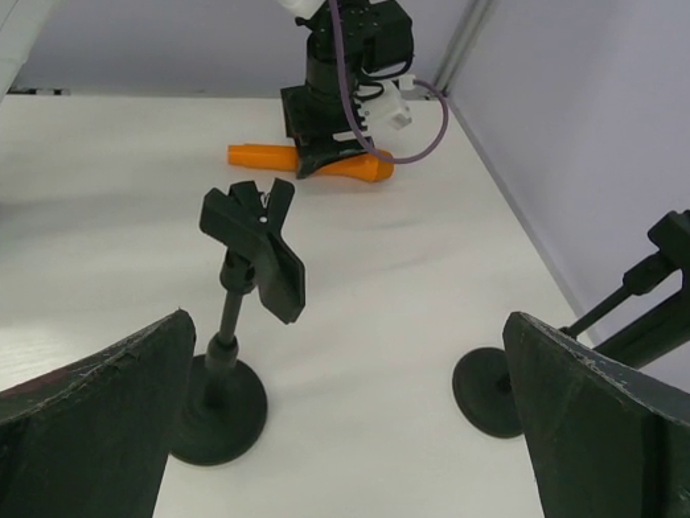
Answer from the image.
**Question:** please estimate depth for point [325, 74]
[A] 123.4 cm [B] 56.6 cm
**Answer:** [B] 56.6 cm

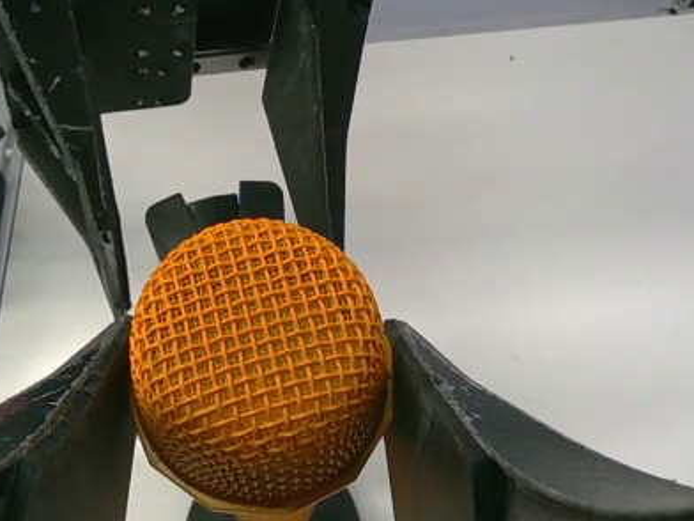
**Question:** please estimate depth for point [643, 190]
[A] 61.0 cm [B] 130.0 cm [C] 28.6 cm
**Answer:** [A] 61.0 cm

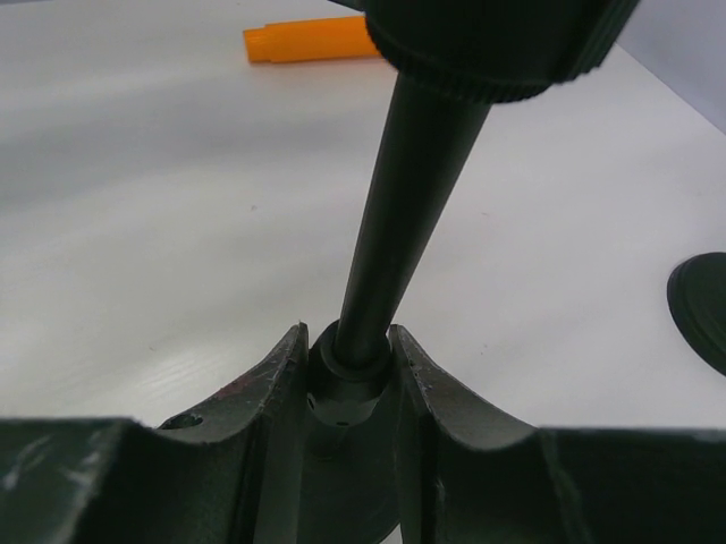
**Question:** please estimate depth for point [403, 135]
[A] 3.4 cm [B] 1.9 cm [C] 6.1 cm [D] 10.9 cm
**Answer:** [C] 6.1 cm

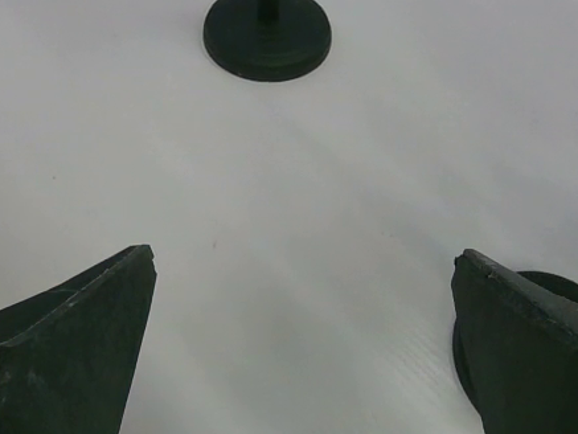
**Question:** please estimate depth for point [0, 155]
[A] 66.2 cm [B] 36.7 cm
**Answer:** [B] 36.7 cm

